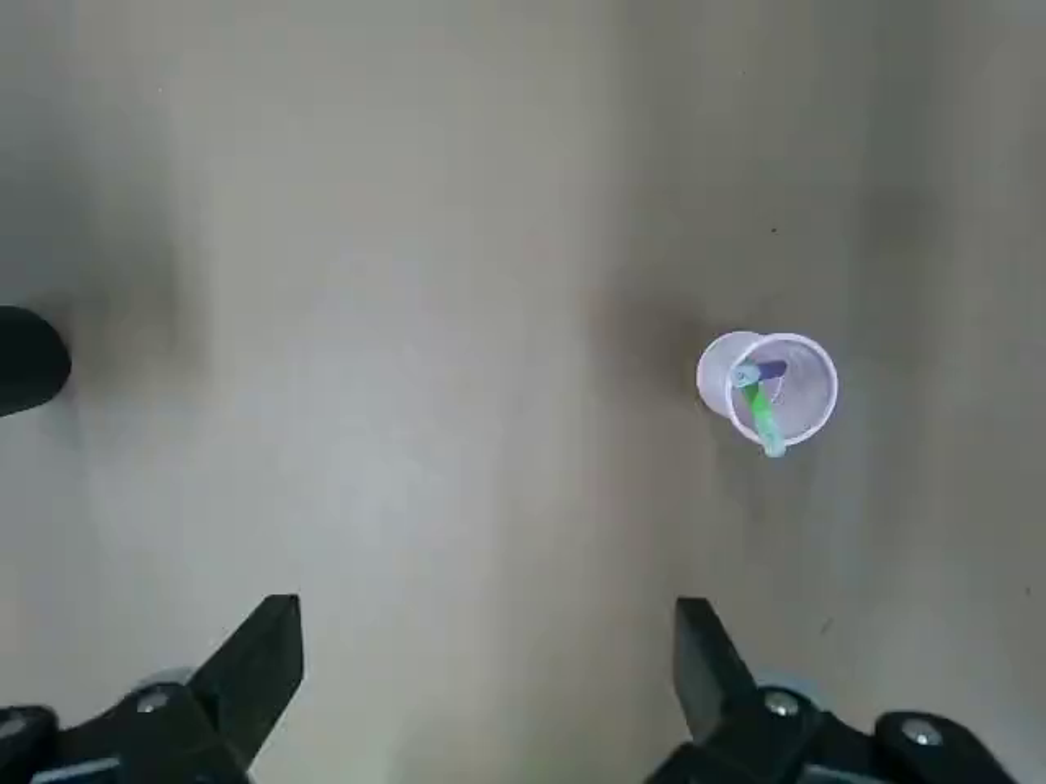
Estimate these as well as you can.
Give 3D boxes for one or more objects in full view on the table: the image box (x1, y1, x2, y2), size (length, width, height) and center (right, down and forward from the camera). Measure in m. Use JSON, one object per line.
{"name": "white plastic cup", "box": [696, 332, 838, 448], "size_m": [0.097, 0.086, 0.093], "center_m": [0.204, -0.010, 0.548]}

